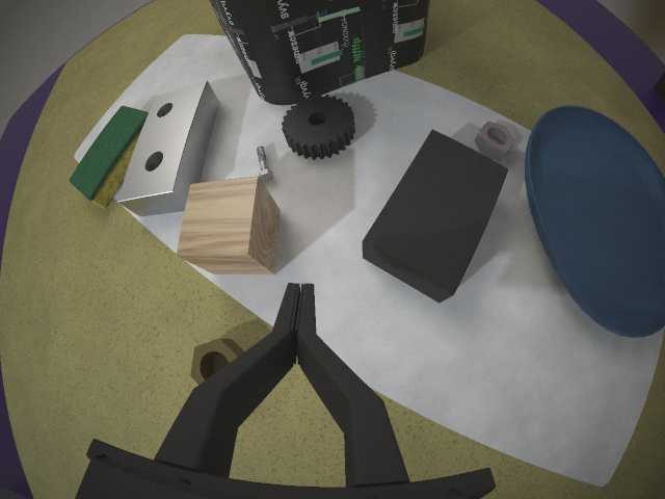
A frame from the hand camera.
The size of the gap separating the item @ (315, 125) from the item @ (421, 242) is 52 mm.
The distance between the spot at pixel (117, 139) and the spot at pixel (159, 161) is 75 mm.
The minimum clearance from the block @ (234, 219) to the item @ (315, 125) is 44 mm.
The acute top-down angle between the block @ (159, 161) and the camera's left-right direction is 89°.
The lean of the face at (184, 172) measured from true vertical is 1°.
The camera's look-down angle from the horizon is 71°.
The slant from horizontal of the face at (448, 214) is 0°.
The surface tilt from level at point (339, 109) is 0°.
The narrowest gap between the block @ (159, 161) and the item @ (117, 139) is 7 mm.
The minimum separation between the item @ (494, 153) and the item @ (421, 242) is 27 mm.
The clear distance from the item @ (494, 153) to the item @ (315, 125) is 92 mm.
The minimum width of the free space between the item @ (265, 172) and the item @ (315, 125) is 18 mm.
